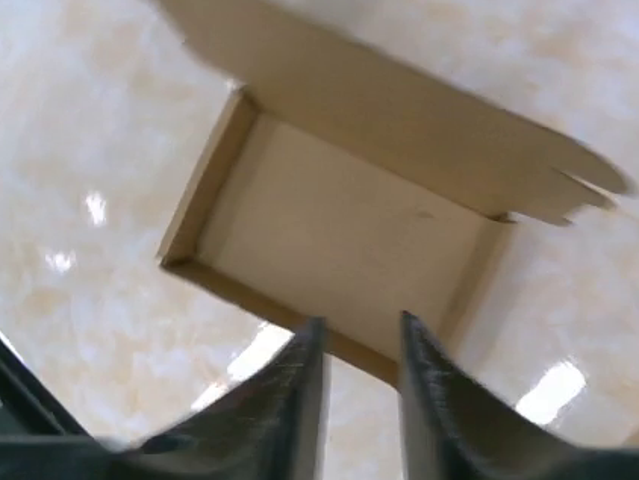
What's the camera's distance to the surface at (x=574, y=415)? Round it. 0.25 meters
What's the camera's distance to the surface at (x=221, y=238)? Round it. 0.29 meters
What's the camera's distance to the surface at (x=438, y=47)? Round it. 0.27 meters
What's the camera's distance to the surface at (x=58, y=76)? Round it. 0.31 meters
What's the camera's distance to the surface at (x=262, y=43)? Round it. 0.19 meters
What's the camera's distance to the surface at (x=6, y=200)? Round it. 0.31 meters
